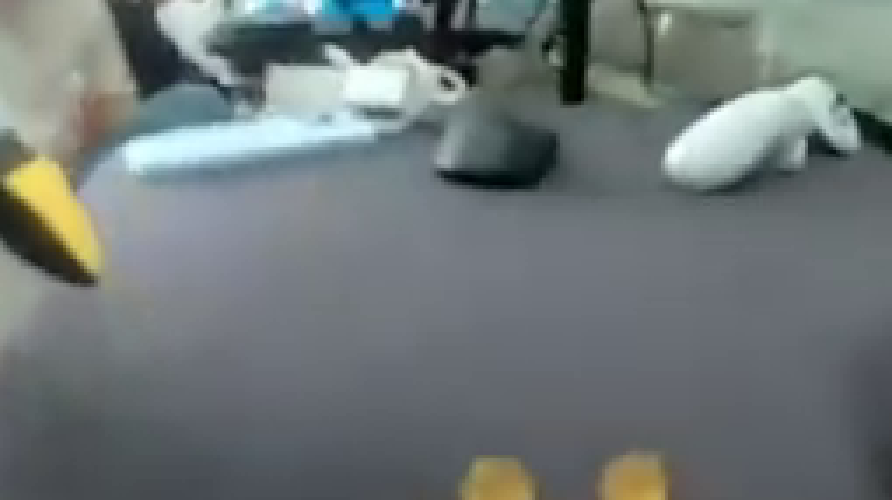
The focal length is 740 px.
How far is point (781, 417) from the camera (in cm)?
20.3
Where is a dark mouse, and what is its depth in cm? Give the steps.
Position in the image: (498, 152)
Edge pixels: (446, 130), (552, 166)
Size in the image = sqrt((552 - 446)^2 + (166 - 130)^2) = 112 px
True size ≈ 6.3 cm
Distance = focal length * true size / size in the image = 740 * 6.3 / 112 = 41.6 cm
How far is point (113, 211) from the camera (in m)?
0.335
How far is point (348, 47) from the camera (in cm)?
153.3
